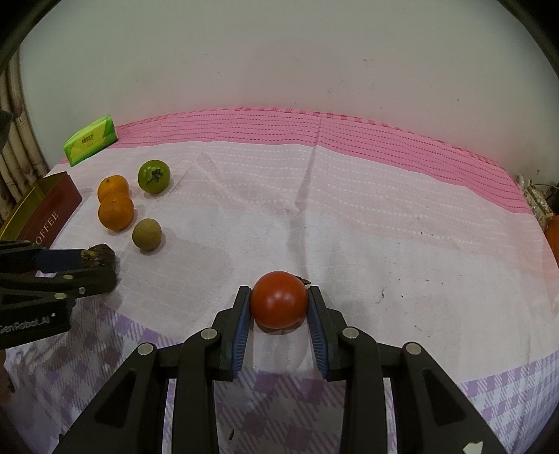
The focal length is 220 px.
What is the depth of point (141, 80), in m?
0.328
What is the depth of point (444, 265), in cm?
14.0
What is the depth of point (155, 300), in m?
0.126
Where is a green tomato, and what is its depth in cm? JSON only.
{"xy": [154, 175], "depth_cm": 18.2}
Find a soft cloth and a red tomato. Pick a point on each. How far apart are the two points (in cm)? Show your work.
Soft cloth: at (414, 235), depth ≈ 16.0 cm
Red tomato: at (278, 297), depth ≈ 10.4 cm
Offset in the image plane ≈ 12.2 cm
Depth offset = 16.0 - 10.4 = 5.6 cm
Total distance = √(offset in the image plane² + depth offset²) = √(12.2² + 5.6²) = 13.4 cm
